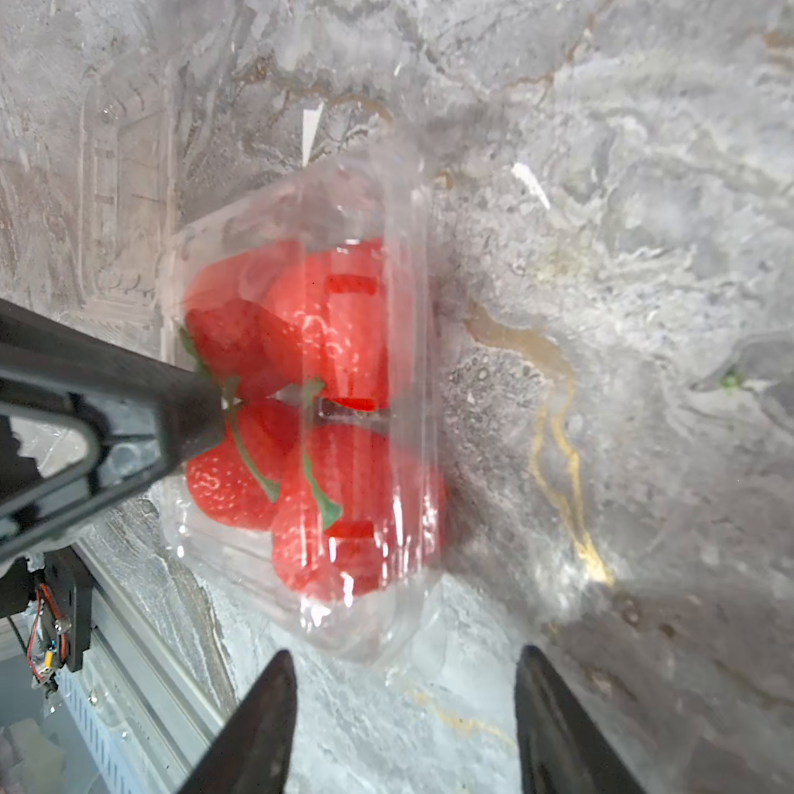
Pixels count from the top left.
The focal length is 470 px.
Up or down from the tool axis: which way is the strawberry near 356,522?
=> Up
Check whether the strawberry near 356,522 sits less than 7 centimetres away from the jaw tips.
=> Yes
